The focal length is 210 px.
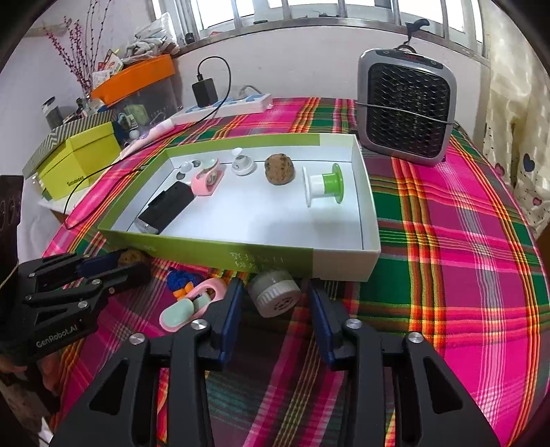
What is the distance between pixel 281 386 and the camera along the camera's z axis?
0.311 feet

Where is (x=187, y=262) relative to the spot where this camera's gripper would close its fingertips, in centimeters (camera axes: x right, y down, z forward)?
(-6.8, -1.2, 2.5)

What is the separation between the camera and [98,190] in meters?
0.30

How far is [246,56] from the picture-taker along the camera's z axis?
1.401ft

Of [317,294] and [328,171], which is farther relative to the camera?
[328,171]

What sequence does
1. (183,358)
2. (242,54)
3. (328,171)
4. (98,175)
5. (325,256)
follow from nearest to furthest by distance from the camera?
(183,358) < (325,256) < (328,171) < (98,175) < (242,54)

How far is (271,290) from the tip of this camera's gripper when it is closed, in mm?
22

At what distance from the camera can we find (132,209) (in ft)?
0.67

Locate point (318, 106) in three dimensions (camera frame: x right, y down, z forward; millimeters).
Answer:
(92, -255, 375)

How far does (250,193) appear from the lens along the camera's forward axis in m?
0.20

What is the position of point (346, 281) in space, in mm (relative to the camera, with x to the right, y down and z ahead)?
(48, 33, 131)

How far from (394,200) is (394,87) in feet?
0.40

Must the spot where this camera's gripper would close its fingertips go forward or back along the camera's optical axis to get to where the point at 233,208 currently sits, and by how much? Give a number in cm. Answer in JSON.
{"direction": "forward", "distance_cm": 6.5}

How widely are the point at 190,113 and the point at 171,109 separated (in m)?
0.21

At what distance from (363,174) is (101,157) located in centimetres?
54.1

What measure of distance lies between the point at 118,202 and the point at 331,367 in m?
0.23

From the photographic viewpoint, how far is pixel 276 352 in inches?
4.27

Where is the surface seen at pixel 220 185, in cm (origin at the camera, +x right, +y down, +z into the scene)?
(-5.7, -4.9, 22.0)

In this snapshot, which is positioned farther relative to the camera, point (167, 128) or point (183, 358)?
point (167, 128)

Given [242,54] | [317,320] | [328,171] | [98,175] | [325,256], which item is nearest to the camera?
[317,320]

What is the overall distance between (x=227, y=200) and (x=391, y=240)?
15.2 centimetres

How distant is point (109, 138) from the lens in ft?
1.23

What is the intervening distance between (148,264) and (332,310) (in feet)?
0.49

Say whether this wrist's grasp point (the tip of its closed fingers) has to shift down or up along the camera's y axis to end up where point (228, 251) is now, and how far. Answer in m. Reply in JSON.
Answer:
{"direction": "up", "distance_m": 0.024}

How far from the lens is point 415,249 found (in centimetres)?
13.5

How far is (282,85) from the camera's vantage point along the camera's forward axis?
0.47m

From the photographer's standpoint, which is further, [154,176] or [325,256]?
[154,176]
